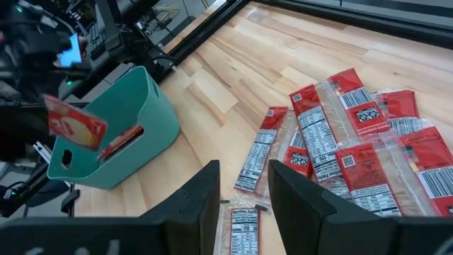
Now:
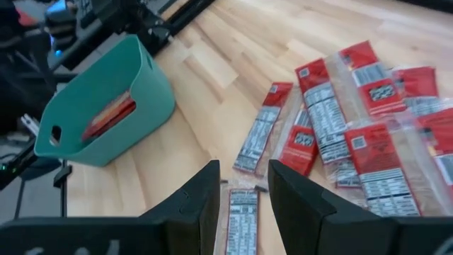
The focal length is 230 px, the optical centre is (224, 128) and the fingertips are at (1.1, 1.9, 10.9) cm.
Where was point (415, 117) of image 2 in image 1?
[397, 137]
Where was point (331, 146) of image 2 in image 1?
[324, 165]
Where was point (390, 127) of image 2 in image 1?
[376, 146]
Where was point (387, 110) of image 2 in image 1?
[373, 131]
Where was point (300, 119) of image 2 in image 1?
[295, 140]
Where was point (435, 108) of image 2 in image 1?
[416, 127]
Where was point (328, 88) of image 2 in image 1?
[319, 111]
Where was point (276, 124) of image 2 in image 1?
[273, 145]
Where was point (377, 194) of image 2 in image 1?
[368, 209]
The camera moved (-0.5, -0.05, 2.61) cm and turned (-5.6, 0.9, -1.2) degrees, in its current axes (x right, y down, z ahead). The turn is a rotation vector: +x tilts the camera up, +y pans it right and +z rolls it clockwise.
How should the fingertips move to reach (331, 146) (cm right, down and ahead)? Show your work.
In image 1: (324, 165)
Lens distortion: small
With the camera's turn undone = (324, 165) rotated by (5.6, -0.9, 1.2) degrees = (318, 144)
Parallax in x = 318 - 331 = -13 px
Pixels from centre = 318 - 224 = 94 px
Depth = (focal length · move right - pixels from centre · move ahead) / parallax = (230 · (-0.5) - 94 · 2.61) / (-13) = (-115 - 245.34) / (-13) = -360.34 / (-13) = 27.7 cm
Right of the camera = (x - centre x) · depth / focal length = (331 - 224) · 27.7 / 230 = 12.9 cm
Down from the camera = (y - centre y) · depth / focal length = (146 - 128) · 27.7 / 230 = 2.2 cm
From the fingertips = (right, down, depth) - fingertips = (12.9, 2.2, 27.7) - (1.1, 1.9, 10.9) = (11.8, 0.3, 16.8) cm
Between the fingers? no
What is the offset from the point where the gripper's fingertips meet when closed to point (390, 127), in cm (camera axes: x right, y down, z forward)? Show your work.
In image 1: (376, 146)
Lens distortion: small
With the camera's turn undone = (376, 146) rotated by (5.6, -0.9, 1.2) degrees = (370, 127)
Parallax in x = 370 - 390 = -20 px
Pixels from centre = 370 - 224 = 146 px
Depth = (focal length · move right - pixels from centre · move ahead) / parallax = (230 · (-0.5) - 146 · 2.61) / (-20) = (-115 - 381.06) / (-20) = -496.06 / (-20) = 24.8 cm
Right of the camera ≈ 18.1 cm
Down from the camera ≈ -0.2 cm
From the fingertips = (right, down, depth) - fingertips = (18.1, -0.2, 24.8) - (1.1, 1.9, 10.9) = (17.0, -2.1, 13.9) cm
Between the fingers? no
